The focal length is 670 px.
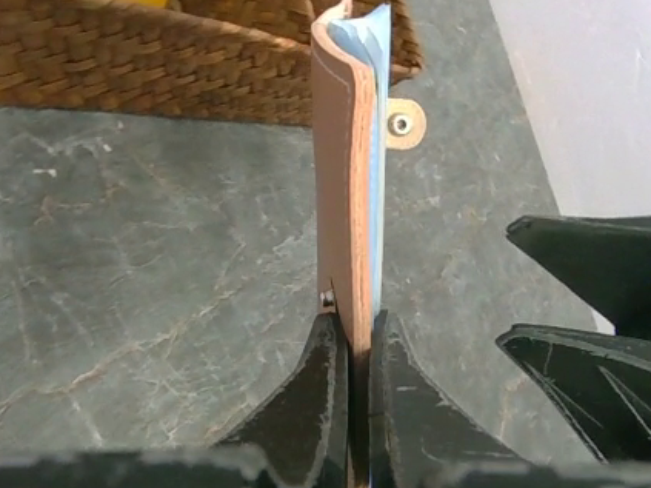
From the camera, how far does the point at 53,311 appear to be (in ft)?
0.850

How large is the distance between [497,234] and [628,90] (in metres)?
0.303

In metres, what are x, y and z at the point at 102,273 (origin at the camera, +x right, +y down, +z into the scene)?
(-0.091, 0.012, 0.281)

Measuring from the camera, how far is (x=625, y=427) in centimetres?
24.6

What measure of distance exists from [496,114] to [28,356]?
58.1 centimetres

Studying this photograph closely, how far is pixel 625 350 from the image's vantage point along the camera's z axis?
0.231m

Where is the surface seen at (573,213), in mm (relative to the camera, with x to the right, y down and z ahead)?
(310, -39, 811)

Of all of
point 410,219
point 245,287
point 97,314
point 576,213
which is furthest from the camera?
point 576,213

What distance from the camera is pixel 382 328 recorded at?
0.427ft

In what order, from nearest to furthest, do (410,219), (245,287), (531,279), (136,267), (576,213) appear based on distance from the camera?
(136,267), (245,287), (410,219), (531,279), (576,213)

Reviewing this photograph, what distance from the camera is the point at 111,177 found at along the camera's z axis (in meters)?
0.298

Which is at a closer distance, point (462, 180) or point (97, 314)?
point (97, 314)

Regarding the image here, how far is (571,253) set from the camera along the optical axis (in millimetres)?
288

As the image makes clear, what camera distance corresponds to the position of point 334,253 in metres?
0.121

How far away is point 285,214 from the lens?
1.259 ft

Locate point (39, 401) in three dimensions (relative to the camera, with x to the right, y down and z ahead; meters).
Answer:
(-0.102, 0.056, 0.245)

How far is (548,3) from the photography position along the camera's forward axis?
0.820 m

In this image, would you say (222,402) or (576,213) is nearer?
(222,402)

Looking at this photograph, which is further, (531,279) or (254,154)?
(531,279)

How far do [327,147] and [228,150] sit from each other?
0.255 metres

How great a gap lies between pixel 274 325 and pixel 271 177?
8.8cm

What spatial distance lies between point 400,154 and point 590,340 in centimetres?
29.9

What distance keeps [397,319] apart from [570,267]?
0.164 m
